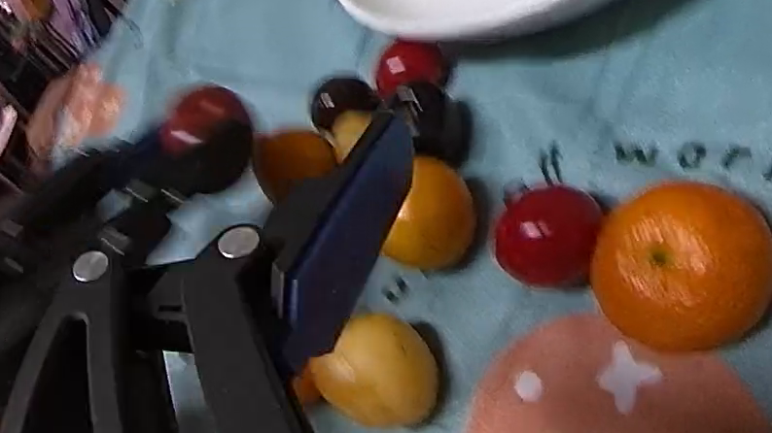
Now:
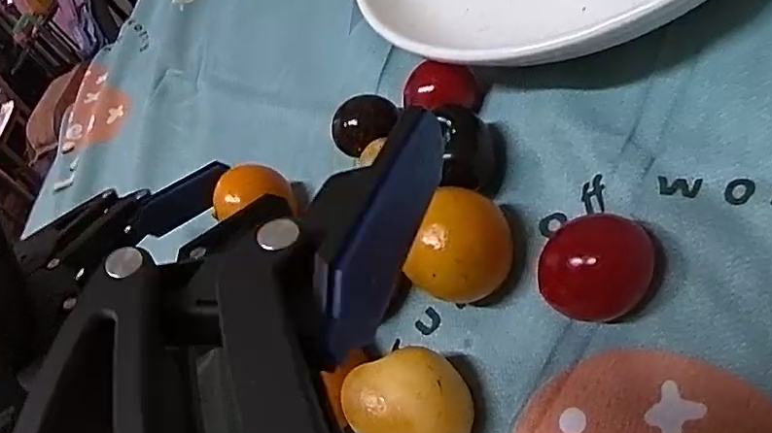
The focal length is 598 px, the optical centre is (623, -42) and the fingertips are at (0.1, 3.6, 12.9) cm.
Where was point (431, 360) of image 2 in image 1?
[397, 327]
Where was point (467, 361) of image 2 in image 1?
[431, 328]
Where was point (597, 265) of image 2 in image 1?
[551, 234]
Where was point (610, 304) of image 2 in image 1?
[565, 270]
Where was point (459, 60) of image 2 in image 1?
[428, 38]
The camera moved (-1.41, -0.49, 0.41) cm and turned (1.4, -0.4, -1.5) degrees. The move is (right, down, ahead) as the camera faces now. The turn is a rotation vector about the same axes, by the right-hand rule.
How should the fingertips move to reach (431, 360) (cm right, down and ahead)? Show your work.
Match in image 1: (397, 327)
Lens distortion: too large to triangulate
Depth ≈ 13.6 cm
Right of the camera ≈ -5.5 cm
Down from the camera ≈ 11.5 cm
From the fingertips = (right, down, depth) − fingertips = (-5.5, 11.5, 13.6) − (0.1, 3.6, 12.9) = (-5.6, 7.9, 0.7) cm
Between the fingers? no
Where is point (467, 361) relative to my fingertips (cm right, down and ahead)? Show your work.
Match in image 1: (431, 328)
Lens distortion: too large to triangulate
Depth ≈ 14.9 cm
Right of the camera ≈ -4.8 cm
Down from the camera ≈ 12.4 cm
From the fingertips = (right, down, depth) − fingertips = (-4.8, 12.4, 14.9) − (0.1, 3.6, 12.9) = (-4.9, 8.8, 2.0) cm
Between the fingers? no
